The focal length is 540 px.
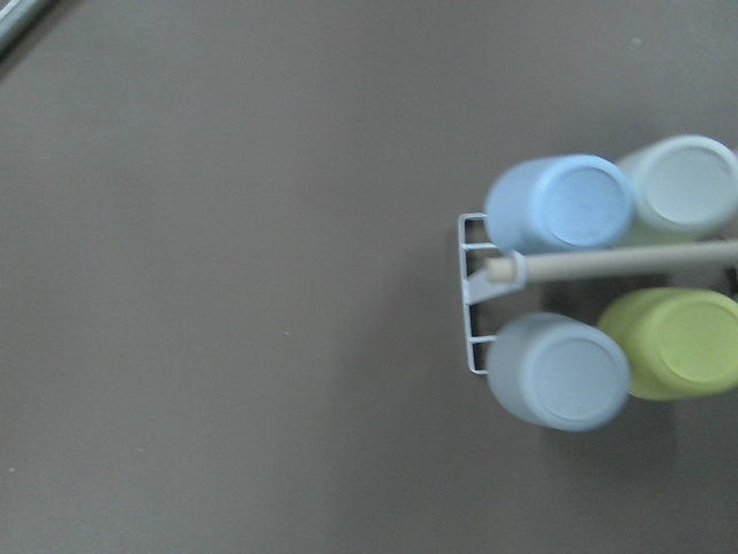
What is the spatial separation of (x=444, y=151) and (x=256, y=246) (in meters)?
0.17

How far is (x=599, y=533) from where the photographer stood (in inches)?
16.25

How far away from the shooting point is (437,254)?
432mm

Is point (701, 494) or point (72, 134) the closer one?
point (701, 494)

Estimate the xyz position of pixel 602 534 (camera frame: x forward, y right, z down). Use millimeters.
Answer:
(413, 180, 196)

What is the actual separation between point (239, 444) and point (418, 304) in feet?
0.59

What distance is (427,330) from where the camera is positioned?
16.86 inches

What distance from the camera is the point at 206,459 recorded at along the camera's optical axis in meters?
0.43

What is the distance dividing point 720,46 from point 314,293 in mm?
391

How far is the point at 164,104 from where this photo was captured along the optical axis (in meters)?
0.45

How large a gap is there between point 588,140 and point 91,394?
45.1 cm

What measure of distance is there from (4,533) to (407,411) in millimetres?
337

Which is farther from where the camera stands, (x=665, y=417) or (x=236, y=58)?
(x=236, y=58)

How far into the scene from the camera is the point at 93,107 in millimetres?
455

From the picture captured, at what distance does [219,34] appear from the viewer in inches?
18.04

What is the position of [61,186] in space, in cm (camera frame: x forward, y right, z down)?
(45.0, -25.9, -7.9)

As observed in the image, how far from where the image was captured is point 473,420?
0.42 meters

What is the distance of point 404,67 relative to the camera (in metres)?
0.45

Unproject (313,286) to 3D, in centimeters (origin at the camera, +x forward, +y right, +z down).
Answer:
(43.5, -4.6, 0.5)

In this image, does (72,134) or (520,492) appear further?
(72,134)

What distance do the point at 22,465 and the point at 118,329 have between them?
5.19 inches
